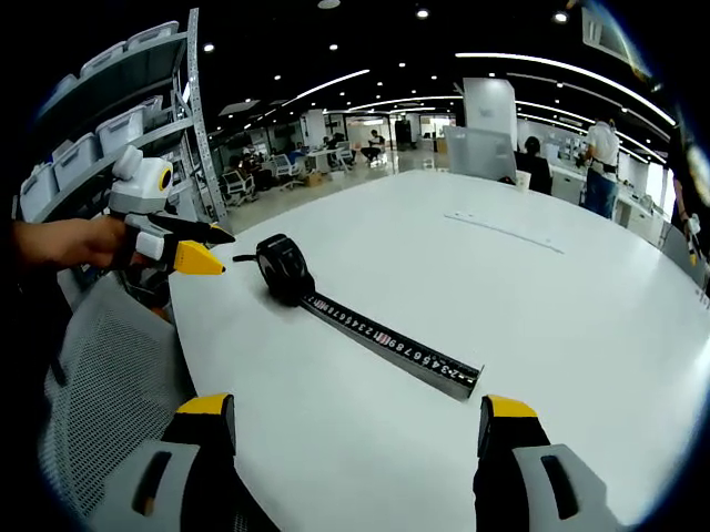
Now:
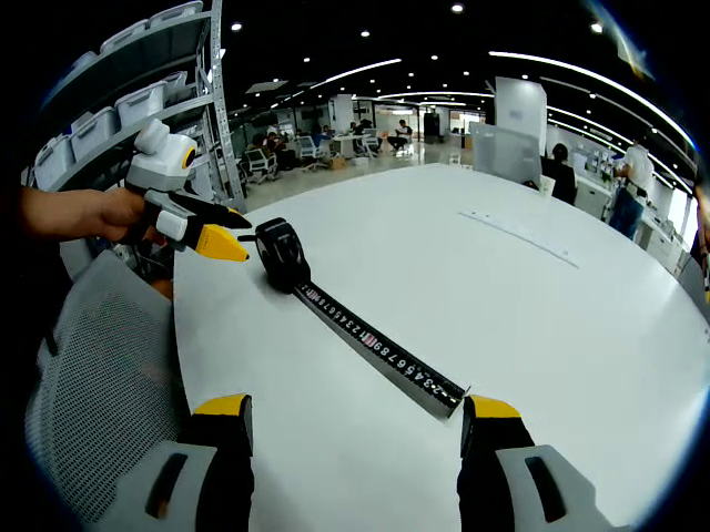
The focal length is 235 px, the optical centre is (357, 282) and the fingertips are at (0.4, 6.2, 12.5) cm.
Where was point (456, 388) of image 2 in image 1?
[471, 370]
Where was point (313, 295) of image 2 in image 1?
[321, 305]
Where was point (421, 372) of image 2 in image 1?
[436, 361]
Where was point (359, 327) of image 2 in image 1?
[372, 328]
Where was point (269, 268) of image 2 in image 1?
[270, 283]
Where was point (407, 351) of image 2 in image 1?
[421, 344]
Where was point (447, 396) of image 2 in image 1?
[464, 377]
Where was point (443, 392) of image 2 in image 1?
[460, 374]
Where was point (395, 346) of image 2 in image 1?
[409, 341]
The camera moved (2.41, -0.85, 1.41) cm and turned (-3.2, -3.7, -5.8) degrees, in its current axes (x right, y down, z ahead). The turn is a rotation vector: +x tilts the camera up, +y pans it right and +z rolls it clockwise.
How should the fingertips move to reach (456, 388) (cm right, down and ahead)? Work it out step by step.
Match in image 1: (471, 370)
Lens distortion: large, but it has little effect on this depth
Without the rotation = (471, 370) rotated by (3.2, 3.7, 5.8) degrees = (479, 370)
Disparity in x = 479 − 456 = 23 px
Pixels from centre = 479 − 357 = 122 px
Depth = (focal length × move right − pixels from centre × move ahead) ÷ disparity = (235 × 2.41 − 122 × 1.41) ÷ 23 = (566.35 − 172.02) ÷ 23 = 394.33 ÷ 23 = 17.1 cm
Right of the camera ≈ 8.3 cm
Down from the camera ≈ 8.9 cm
Offset = (right, down, depth) − fingertips = (8.3, 8.9, 17.1) − (0.4, 6.2, 12.5) = (7.9, 2.7, 4.6) cm
Is that point where the fingertips would close? no
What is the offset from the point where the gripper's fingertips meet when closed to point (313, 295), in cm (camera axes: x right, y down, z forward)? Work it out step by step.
Match in image 1: (321, 305)
Lens distortion: small
Without the rotation = (321, 305) rotated by (3.2, 3.7, 5.8) degrees = (335, 289)
Disparity in x = 335 − 313 = 22 px
Pixels from centre = 335 − 357 = -22 px
Depth = (focal length × move right − pixels from centre × move ahead) ÷ disparity = (235 × 2.41 − (-22) × 1.41) ÷ 22 = (566.35 − (-31.02)) ÷ 22 = 597.37 ÷ 22 = 27.2 cm
Right of the camera = (x − centre x) × depth ÷ focal length = (313 − 357) × 27.2 ÷ 235 = -5.1 cm
Down from the camera = (y − centre y) × depth ÷ focal length = (295 − 282) × 27.2 ÷ 235 = 1.5 cm
Offset = (right, down, depth) − fingertips = (-5.1, 1.5, 27.2) − (0.4, 6.2, 12.5) = (-5.5, -4.7, 14.7) cm
Is that point where the fingertips would close? no
